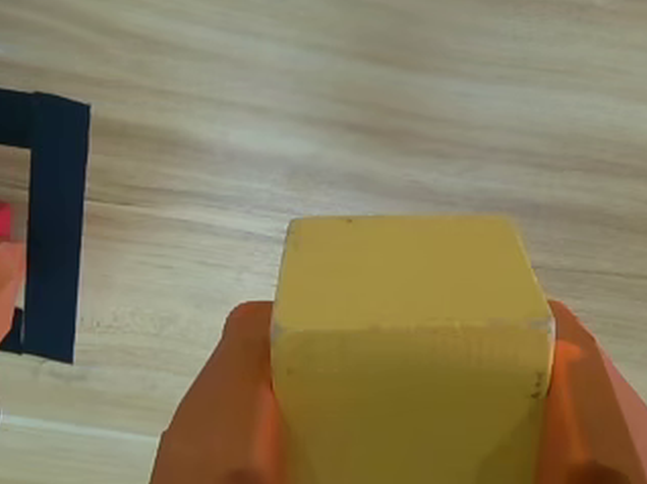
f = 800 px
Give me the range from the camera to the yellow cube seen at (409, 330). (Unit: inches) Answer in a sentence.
The yellow cube seen at (409, 330) is at a depth of 4.5 in.
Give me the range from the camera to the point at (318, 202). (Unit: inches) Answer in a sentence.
The point at (318, 202) is at a depth of 11.6 in.
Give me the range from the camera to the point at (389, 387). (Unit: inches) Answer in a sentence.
The point at (389, 387) is at a depth of 4.6 in.
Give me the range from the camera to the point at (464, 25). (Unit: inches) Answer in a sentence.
The point at (464, 25) is at a depth of 10.8 in.
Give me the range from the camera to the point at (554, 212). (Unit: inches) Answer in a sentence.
The point at (554, 212) is at a depth of 11.5 in.
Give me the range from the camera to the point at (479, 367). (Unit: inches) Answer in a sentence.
The point at (479, 367) is at a depth of 4.5 in.
